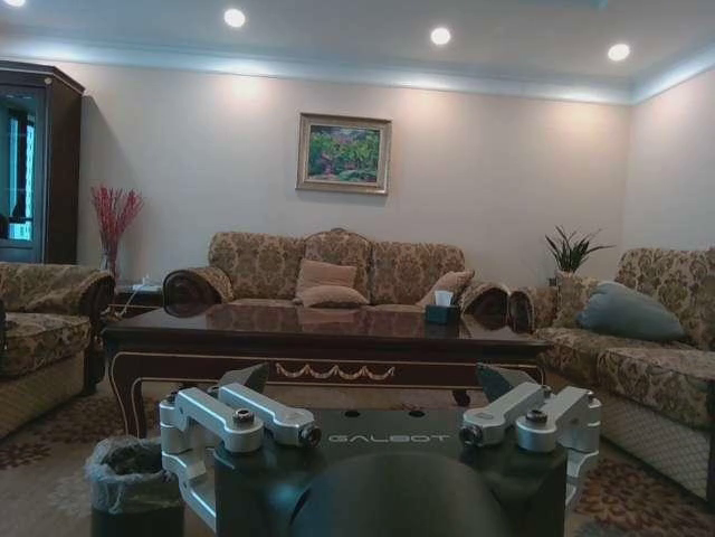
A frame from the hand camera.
1. Which of the two, the trash bin at (134,489) or the table at (303,335), is further from the camera?
The table.
2. How much distance separates the camera from point (396,278)?
About 3.48 meters.
3. How far back from the lens is point (283,209)?
About 3.76 meters.
4. What distance is point (641,161) from the camera at?
About 3.84 meters.
